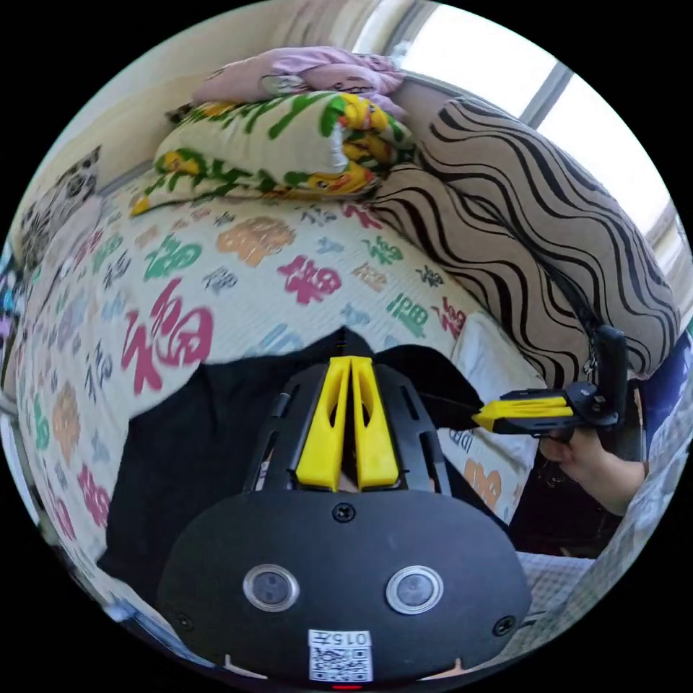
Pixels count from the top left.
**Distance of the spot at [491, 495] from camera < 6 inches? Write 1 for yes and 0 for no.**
0

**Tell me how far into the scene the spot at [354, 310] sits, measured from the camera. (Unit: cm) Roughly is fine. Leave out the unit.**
42

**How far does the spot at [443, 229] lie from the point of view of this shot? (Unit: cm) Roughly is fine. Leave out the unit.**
50

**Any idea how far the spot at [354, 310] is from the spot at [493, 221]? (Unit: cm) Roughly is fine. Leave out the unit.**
50

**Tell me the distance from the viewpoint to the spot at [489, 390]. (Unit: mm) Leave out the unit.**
409

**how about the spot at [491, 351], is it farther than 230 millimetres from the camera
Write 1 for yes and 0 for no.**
1

